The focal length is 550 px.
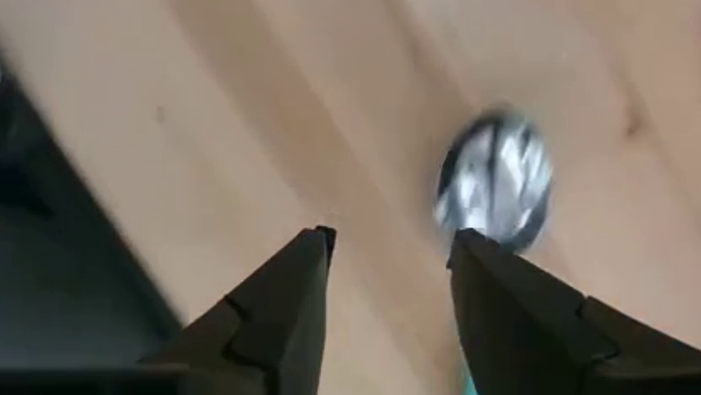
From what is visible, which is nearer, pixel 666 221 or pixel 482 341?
pixel 482 341

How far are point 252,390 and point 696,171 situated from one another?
7.07 inches

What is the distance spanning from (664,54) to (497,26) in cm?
5.4

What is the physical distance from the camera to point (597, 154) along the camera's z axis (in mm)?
185

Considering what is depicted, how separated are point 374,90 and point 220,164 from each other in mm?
64

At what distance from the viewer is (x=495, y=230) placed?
0.607 feet

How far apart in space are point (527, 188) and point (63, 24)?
17.6cm

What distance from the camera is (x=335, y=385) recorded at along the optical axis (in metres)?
0.223

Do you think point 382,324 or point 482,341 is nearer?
point 482,341

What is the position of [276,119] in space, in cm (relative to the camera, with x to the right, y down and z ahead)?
(-2.7, -2.9, 19.8)

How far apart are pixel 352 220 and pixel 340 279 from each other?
0.024m

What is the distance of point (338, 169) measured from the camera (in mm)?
200

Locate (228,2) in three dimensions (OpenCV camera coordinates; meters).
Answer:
(-0.042, -0.068, 0.188)

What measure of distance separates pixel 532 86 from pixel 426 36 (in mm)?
39

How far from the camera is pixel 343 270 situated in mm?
211

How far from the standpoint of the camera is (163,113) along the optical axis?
0.203m

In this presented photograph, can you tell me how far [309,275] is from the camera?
85 millimetres

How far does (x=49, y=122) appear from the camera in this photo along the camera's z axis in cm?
21.0

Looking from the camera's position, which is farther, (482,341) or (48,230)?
(48,230)

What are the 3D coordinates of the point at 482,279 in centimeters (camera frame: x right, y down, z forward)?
(2.0, 1.3, 8.6)

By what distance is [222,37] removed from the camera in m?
0.192
